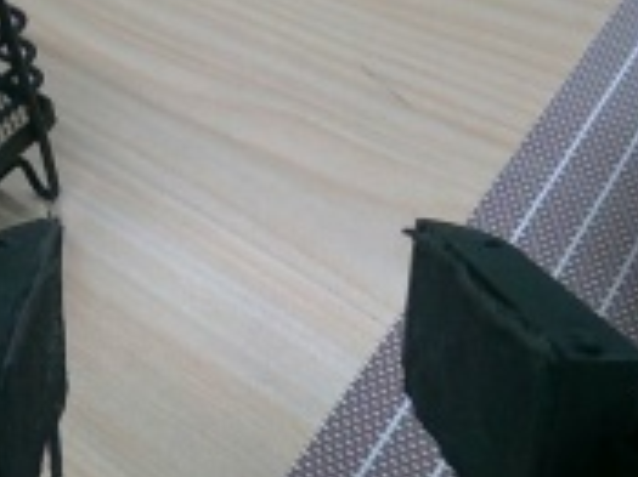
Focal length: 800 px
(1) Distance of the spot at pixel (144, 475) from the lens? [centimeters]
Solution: 17.0cm
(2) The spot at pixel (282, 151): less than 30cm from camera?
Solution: Yes
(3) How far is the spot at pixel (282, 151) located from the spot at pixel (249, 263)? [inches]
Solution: 1.6in
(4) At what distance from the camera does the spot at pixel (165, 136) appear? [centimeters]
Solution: 23.3cm
